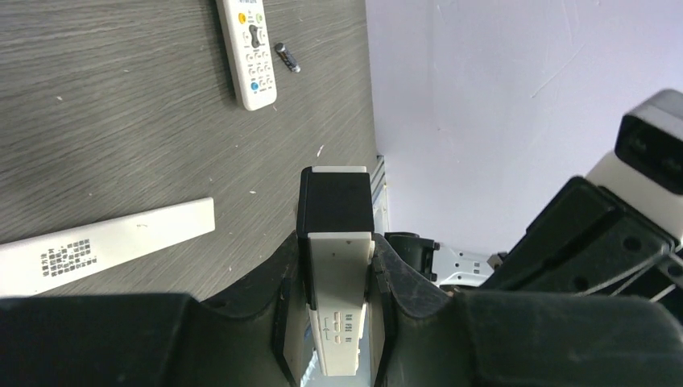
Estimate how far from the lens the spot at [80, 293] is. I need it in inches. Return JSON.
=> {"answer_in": 7.7}
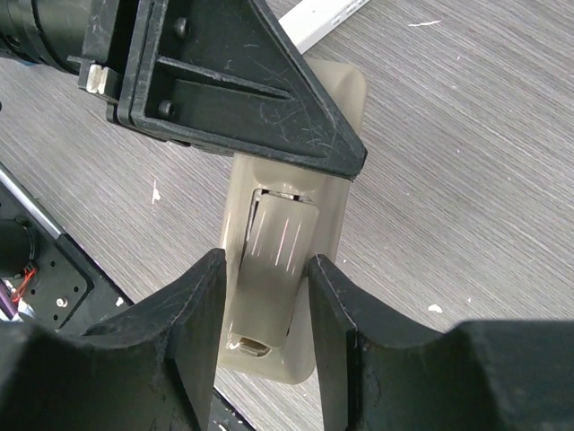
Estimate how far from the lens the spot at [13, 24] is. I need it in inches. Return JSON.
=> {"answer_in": 6.0}
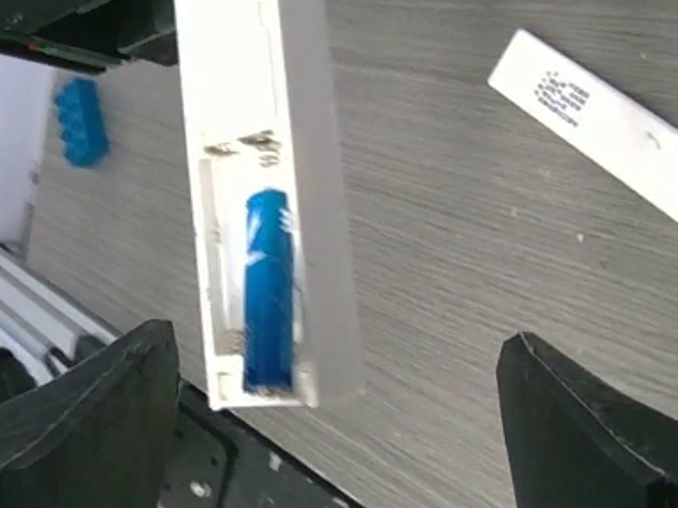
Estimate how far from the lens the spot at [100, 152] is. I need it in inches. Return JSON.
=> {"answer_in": 23.4}
